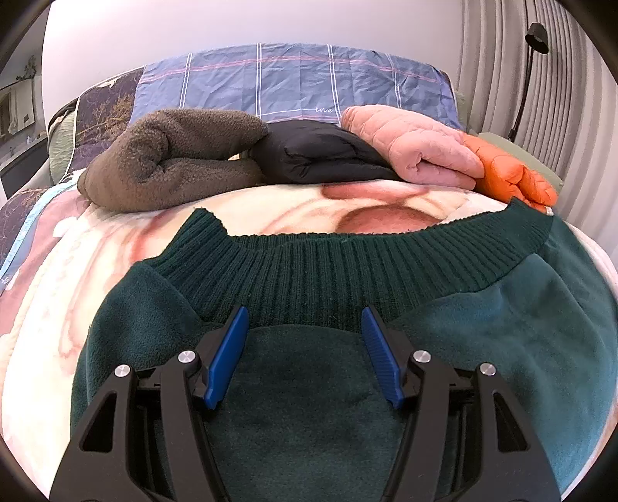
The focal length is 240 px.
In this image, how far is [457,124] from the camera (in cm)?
87.6

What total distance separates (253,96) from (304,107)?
0.662ft

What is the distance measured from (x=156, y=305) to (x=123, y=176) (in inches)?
7.97

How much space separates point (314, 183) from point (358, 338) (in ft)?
0.779

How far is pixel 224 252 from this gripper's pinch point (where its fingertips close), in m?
0.060

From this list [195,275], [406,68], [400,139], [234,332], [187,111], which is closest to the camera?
[234,332]

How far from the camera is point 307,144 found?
29.2 centimetres

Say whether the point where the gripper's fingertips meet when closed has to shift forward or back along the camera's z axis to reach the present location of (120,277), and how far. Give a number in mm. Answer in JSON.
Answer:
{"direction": "forward", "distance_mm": 39}

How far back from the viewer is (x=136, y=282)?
10.2 centimetres

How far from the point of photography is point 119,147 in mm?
185

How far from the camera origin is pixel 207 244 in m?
0.131

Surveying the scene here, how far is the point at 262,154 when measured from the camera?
13.27 inches

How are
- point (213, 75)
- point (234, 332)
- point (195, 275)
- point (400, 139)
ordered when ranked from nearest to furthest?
point (234, 332) < point (195, 275) < point (400, 139) < point (213, 75)

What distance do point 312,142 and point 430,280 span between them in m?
0.245

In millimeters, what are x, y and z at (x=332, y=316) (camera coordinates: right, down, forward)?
(14, 32, 120)

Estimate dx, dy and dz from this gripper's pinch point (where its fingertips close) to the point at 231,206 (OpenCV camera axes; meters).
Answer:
(-0.085, -0.089, 0.127)

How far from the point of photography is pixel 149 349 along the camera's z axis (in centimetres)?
8.4

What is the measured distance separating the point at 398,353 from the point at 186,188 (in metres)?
0.280

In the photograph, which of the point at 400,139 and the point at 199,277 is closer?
the point at 199,277

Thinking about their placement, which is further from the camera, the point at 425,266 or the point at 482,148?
the point at 482,148

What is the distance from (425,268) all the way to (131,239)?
28.0 centimetres

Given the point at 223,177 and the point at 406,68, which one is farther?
the point at 406,68

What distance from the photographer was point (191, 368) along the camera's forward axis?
0.067m

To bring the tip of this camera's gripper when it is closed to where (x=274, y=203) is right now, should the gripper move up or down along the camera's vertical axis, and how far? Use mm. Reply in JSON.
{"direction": "up", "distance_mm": 91}

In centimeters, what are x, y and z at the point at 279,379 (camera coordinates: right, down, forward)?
(-1.2, 5.5, 9.3)

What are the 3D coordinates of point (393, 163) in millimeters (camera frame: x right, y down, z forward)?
(135, -140, 333)

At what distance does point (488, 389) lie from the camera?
0.049 m
